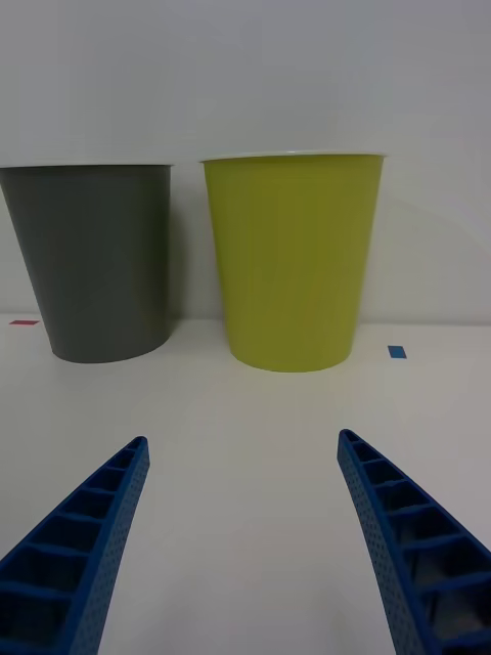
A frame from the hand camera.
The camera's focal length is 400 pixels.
Prompt: Calculate the distance from the surface at x=295, y=533 to the gray bin seen at x=97, y=267. Answer in mm.
Response: about 339 millimetres

Prompt: please estimate depth for the surface at x=455, y=530
Answer in mm.
Response: about 101 millimetres

Prompt: Please compute the straight-line distance between the surface at x=221, y=640 and the surface at x=266, y=36. Answer in mm.
Response: about 587 millimetres

Prompt: Range to the gray bin seen at x=97, y=267, in mm?
Response: about 446 millimetres

Prompt: Can you tell if the surface at x=33, y=351 is more than 800 millimetres away from the camera? (yes/no)
Response: no

Prompt: Find the depth of the surface at x=45, y=173. Answer in mm.
Response: about 392 millimetres

